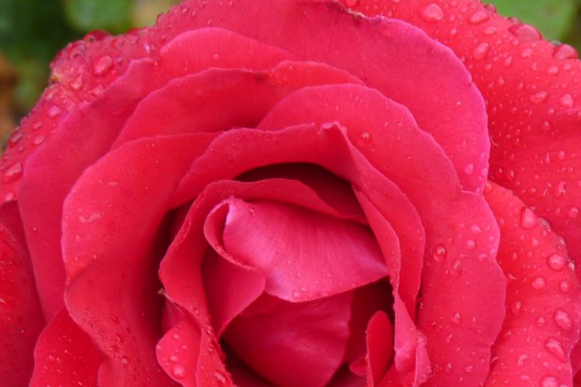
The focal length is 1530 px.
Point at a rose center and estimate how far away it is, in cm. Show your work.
Location: (290, 289)
Edges: (239, 198), (338, 373)
Size in pixels = sqrt((338 - 239)^2 + (373 - 198)^2) = 201 px
True size ≈ 2.7 cm
Depth = focal length * true size / size in pixels = 1530 * 2.7 / 201 = 20.6 cm
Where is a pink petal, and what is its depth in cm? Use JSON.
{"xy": [530, 118], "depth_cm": 19.9}
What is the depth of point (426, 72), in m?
0.193
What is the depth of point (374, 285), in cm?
20.8
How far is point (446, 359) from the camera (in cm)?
19.2
